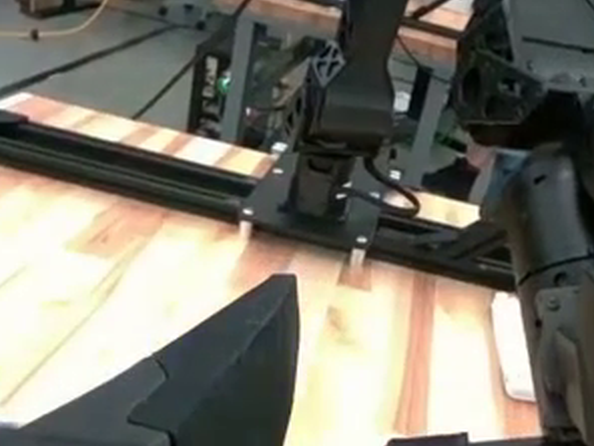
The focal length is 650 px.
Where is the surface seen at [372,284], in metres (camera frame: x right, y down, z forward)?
(0.069, 0.054, 0.580)

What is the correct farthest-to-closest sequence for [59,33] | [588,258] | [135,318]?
[59,33] → [135,318] → [588,258]

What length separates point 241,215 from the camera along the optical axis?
616mm

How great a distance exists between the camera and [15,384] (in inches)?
16.32

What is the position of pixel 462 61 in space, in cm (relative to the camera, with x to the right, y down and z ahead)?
(8.2, -8.0, 31.0)

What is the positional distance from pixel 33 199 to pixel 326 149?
10.50 inches

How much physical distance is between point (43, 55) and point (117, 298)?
11.580 ft

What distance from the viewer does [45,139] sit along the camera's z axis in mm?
698

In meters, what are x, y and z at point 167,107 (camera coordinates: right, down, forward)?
(-0.614, -0.562, 3.220)

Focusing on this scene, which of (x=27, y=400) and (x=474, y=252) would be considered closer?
(x=27, y=400)

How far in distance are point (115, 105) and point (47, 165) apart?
8.592 ft

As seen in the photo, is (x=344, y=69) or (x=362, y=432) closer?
(x=362, y=432)

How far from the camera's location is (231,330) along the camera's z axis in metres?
0.084

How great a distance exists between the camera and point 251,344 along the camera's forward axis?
0.081 m

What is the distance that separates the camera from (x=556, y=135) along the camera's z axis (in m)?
0.264

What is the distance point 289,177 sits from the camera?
0.672 m

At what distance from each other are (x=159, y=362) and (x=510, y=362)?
0.465 m

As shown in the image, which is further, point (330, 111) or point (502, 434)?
point (330, 111)

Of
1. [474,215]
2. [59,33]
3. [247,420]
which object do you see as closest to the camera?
[247,420]

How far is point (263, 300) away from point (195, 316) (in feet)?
1.365

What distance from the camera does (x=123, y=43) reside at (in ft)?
13.187

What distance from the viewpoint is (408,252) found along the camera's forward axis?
614mm

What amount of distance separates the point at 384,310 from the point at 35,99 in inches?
20.36
